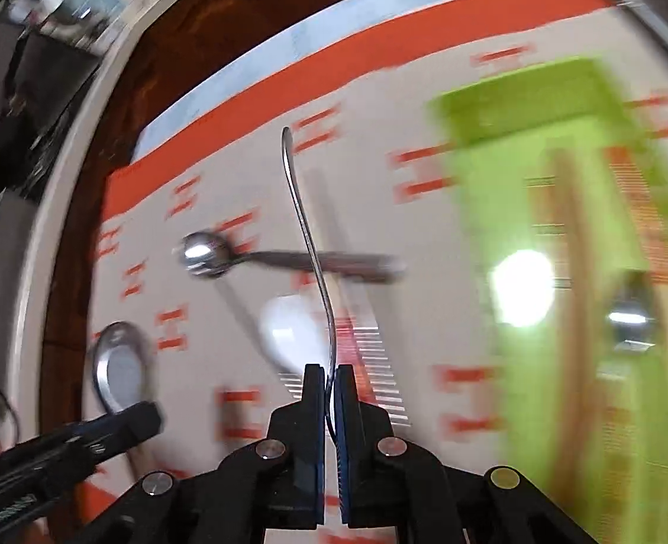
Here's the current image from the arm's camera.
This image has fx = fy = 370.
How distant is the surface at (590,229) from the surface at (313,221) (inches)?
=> approximately 7.5 inches
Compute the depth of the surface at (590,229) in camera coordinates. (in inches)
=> approximately 6.6 inches
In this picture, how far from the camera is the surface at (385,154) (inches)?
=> approximately 10.1 inches
